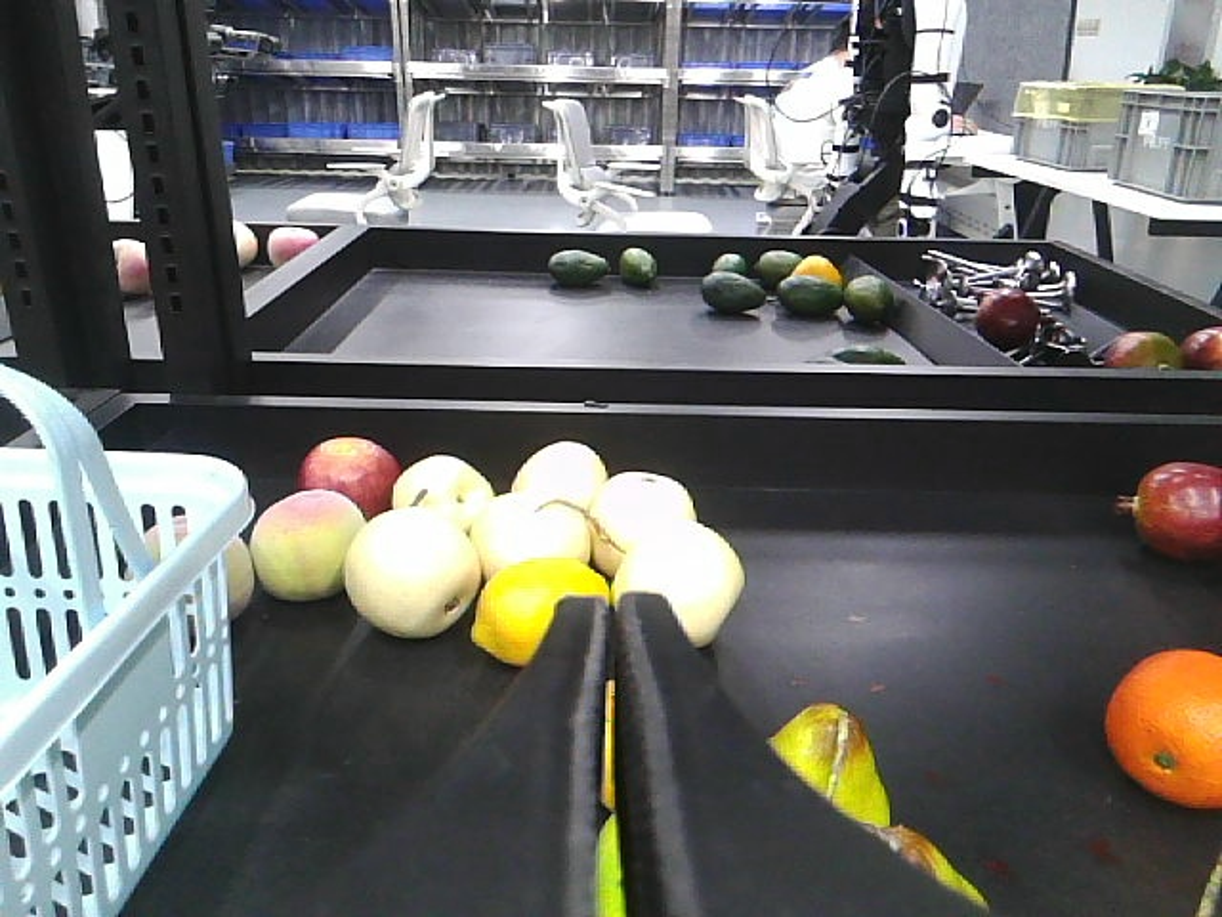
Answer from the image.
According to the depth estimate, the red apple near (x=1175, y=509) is 27.2 in from the camera.
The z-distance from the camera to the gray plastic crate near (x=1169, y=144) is 83.0 in.
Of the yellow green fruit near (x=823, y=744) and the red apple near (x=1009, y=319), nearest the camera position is the yellow green fruit.
